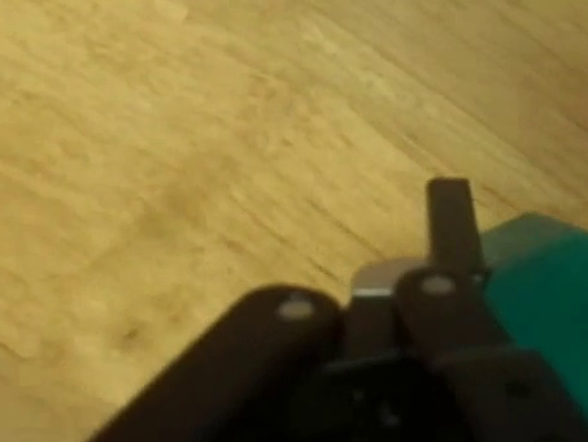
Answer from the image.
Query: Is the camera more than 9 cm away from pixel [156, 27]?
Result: yes
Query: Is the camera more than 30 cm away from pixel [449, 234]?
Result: no
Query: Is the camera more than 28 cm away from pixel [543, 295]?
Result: no
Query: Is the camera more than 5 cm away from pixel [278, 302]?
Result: yes
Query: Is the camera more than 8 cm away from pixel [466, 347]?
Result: yes
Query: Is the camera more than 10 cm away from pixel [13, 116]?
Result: yes
